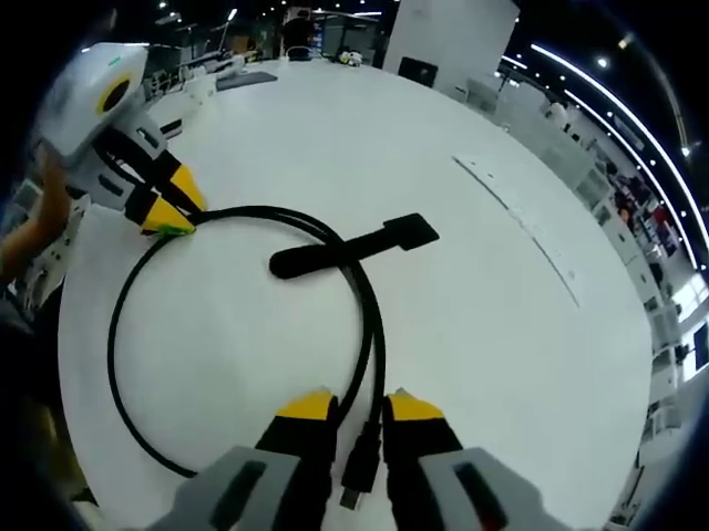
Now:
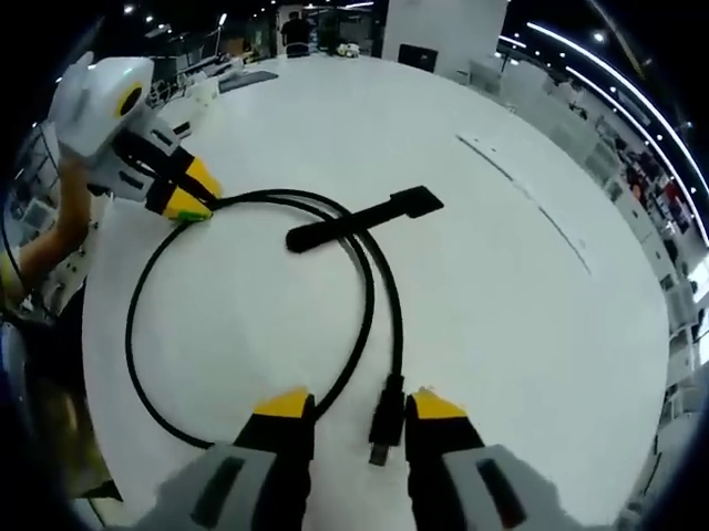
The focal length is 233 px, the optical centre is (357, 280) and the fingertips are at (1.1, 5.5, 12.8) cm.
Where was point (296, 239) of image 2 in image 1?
[281, 265]
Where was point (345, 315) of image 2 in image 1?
[331, 352]
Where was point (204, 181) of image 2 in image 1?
[189, 192]
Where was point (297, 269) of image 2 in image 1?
[282, 298]
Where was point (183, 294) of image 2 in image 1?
[162, 317]
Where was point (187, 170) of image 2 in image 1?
[172, 178]
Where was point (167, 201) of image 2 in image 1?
[147, 213]
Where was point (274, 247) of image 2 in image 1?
[258, 271]
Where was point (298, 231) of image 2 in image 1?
[283, 255]
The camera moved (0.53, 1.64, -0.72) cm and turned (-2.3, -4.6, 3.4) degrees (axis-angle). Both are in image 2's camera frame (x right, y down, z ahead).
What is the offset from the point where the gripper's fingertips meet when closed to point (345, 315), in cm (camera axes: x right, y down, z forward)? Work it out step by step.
Same point in image 1: (331, 352)
Lens distortion: too large to triangulate
Depth ≈ 14.5 cm
Right of the camera = (x - centre x) × depth / focal length = (345 - 357) × 14.5 / 233 = -0.7 cm
Down from the camera = (y - centre y) × depth / focal length = (315 - 280) × 14.5 / 233 = 2.2 cm
From the fingertips = (right, down, depth) - fingertips = (-0.7, 2.2, 14.5) - (1.1, 5.5, 12.8) = (-1.8, -3.3, 1.7) cm
Would closing now pinch that exact spot? no
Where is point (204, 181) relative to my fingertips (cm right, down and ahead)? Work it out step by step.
Same point in image 1: (189, 192)
Lens distortion: too large to triangulate
Depth ≈ 16.5 cm
Right of the camera ≈ -13.9 cm
Down from the camera ≈ -9.0 cm
From the fingertips = (right, down, depth) - fingertips = (-13.9, -9.0, 16.5) - (1.1, 5.5, 12.8) = (-15.0, -14.5, 3.7) cm
Would closing now pinch that exact spot? no
